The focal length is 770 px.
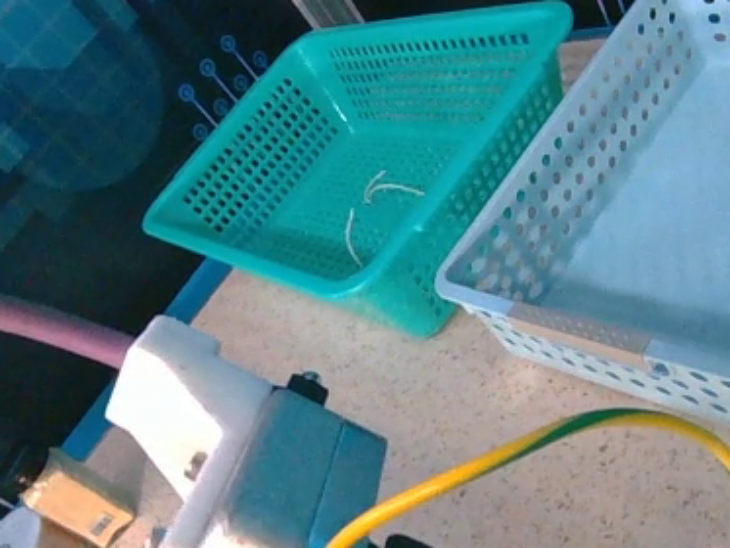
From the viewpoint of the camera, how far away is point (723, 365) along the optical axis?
0.319 metres

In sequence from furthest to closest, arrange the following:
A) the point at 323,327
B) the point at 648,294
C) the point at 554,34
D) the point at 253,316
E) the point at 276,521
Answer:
the point at 253,316 → the point at 323,327 → the point at 554,34 → the point at 648,294 → the point at 276,521

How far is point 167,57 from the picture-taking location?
78.7 cm

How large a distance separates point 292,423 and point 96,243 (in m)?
0.686

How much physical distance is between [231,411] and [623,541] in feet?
1.014

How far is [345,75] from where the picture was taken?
75.9 cm

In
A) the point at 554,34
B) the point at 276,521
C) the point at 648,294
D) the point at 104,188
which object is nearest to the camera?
the point at 276,521

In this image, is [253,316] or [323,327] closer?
[323,327]

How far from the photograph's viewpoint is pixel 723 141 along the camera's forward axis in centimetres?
51.4

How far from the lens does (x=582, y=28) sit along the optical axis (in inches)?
28.37

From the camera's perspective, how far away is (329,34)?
73.2cm

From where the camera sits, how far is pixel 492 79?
0.623 metres

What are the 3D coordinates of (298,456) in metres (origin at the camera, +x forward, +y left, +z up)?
(0.127, 0.011, -0.031)

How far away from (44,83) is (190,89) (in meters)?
0.152

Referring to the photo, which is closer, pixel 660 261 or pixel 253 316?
pixel 660 261

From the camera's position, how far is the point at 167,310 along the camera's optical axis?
821mm

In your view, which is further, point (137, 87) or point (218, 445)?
point (137, 87)

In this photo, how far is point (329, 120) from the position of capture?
0.794 meters

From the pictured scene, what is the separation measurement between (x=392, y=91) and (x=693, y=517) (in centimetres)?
47.7

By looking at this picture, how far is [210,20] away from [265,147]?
0.531 ft

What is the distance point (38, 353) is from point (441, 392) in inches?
17.33

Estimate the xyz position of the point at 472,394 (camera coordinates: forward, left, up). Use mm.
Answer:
(495, -68, -78)

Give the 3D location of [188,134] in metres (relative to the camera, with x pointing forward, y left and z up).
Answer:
(0.814, 0.188, 0.148)
